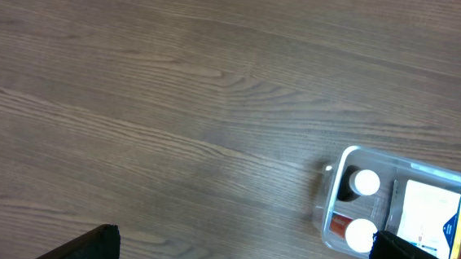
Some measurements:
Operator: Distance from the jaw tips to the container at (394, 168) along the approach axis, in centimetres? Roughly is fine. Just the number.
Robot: 30
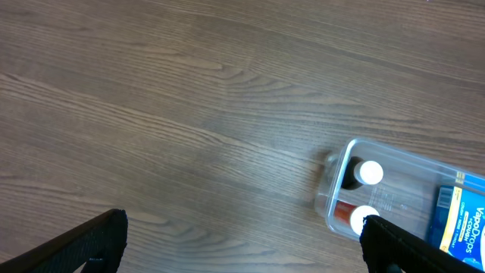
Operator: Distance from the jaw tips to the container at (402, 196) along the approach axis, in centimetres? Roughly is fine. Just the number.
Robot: 26
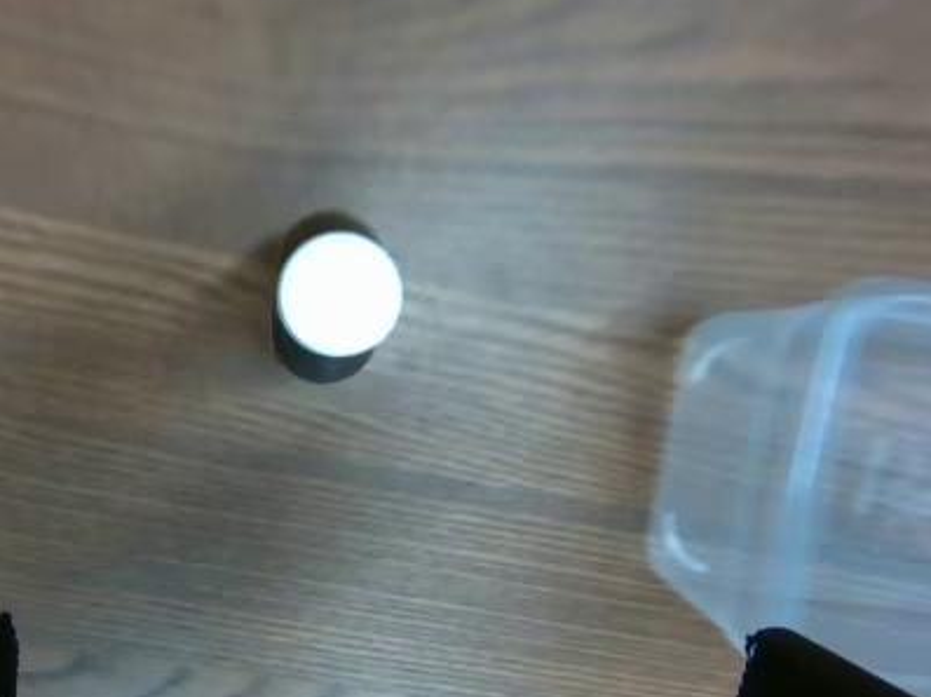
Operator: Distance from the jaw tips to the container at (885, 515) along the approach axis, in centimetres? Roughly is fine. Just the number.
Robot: 20
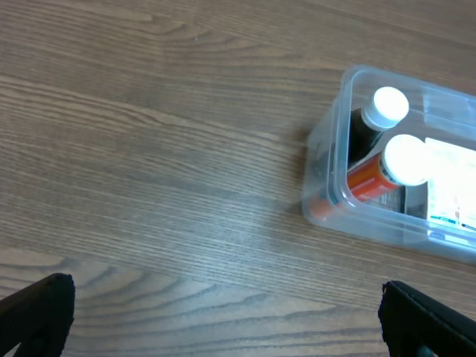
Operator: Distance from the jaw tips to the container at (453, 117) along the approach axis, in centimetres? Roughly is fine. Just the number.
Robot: 23
